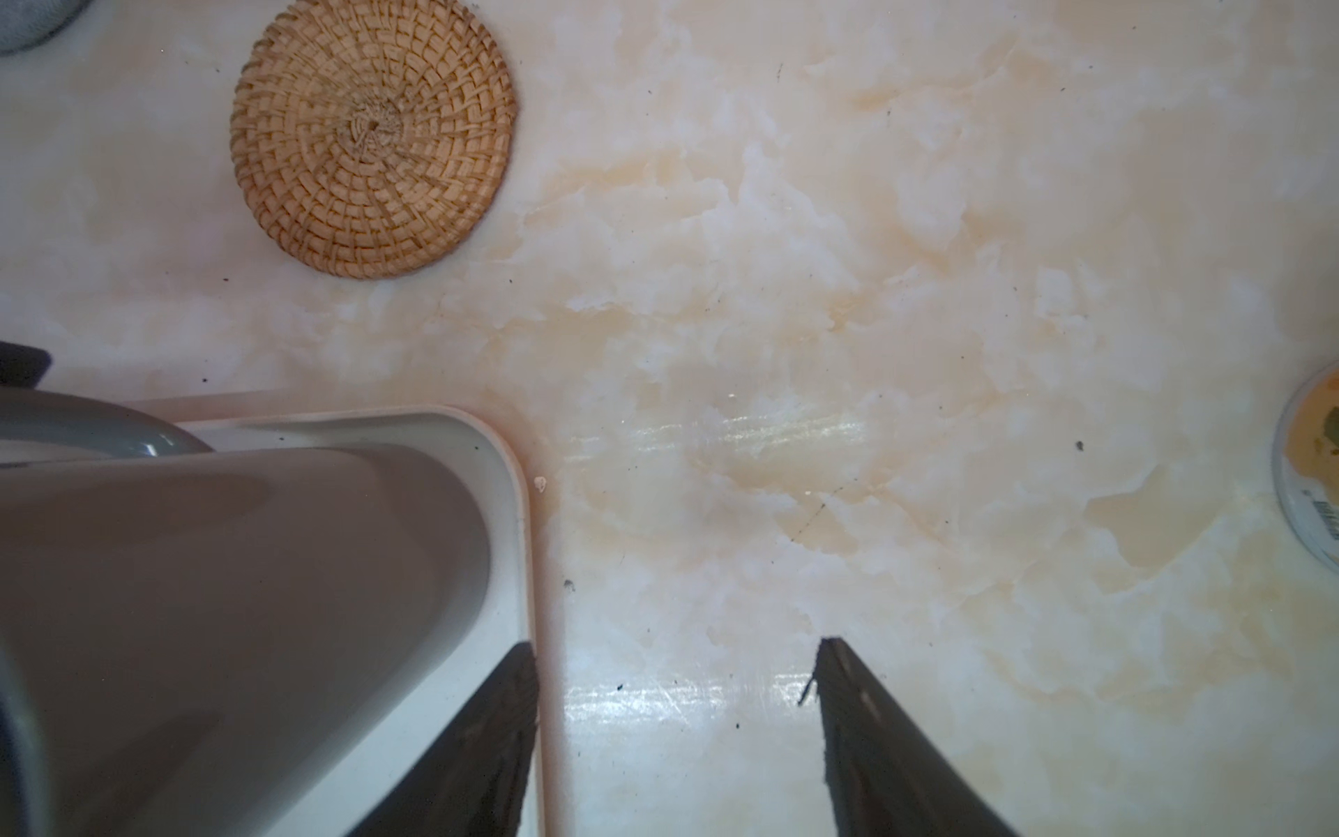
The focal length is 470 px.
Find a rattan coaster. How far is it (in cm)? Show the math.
Pixel: (374, 106)
Opposite edges: (231, 139), (509, 139)
Apparent span = 509 - 231 = 278 px
Actual span ~ 10.8 cm
Depth = focal length * actual span / apparent span = 470 * 10.8 / 278 = 18.3 cm
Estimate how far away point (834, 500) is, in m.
0.16
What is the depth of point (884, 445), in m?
0.17
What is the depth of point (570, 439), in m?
0.17
